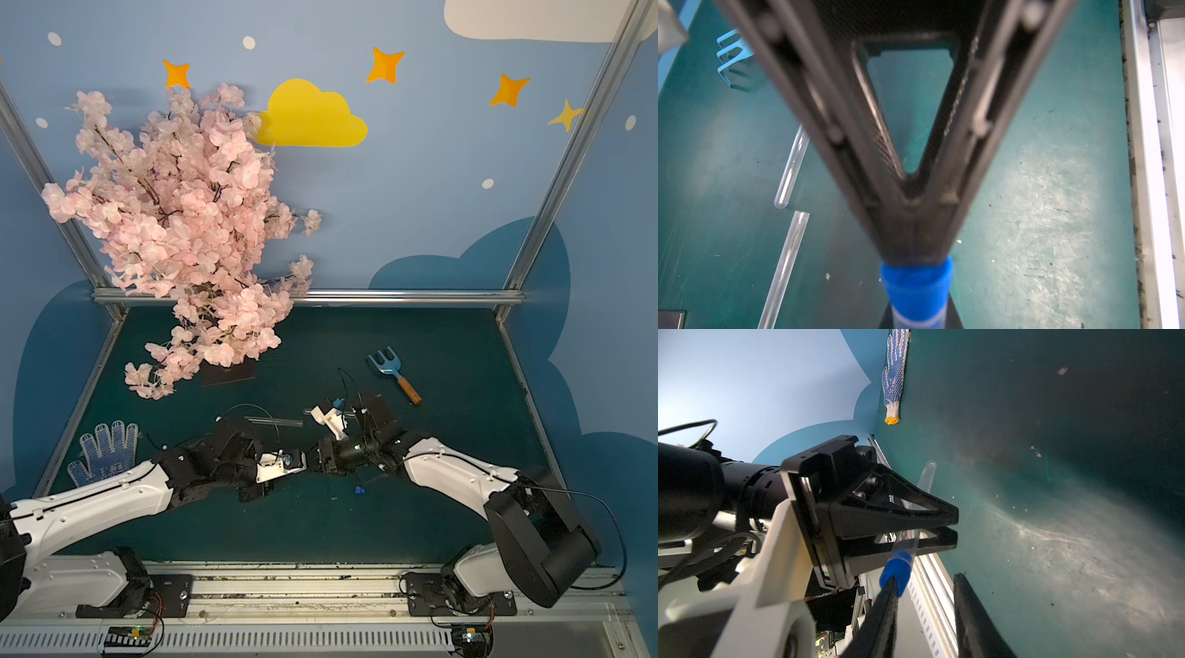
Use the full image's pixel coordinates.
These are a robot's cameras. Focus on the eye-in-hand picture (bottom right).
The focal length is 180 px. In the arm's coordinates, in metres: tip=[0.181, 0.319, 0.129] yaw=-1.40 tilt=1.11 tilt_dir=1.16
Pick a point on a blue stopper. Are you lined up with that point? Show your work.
Blue stopper: at (897, 571)
Spot straight below the gripper: (923, 587)
Gap right in the picture ≈ -0.009 m
Gap up in the picture ≈ 0.008 m
Picture right, in the arm's axes = (cos(yaw), sin(yaw)) = (cos(-1.40), sin(-1.40)) = (0.170, -0.985)
Picture up, in the arm's axes = (-sin(yaw), cos(yaw)) = (0.985, 0.170)
Move = gap right · picture right + gap up · picture up = -0.009 · (0.170, -0.985) + 0.008 · (0.985, 0.170) = (0.006, 0.010) m
New position = tip + move = (0.181, 0.319) + (0.006, 0.010) = (0.187, 0.329) m
Distance to move = √(0.006² + 0.010²) = 0.012 m
Lined up (within 0.02 m)? 0.012 < 0.02, so yes
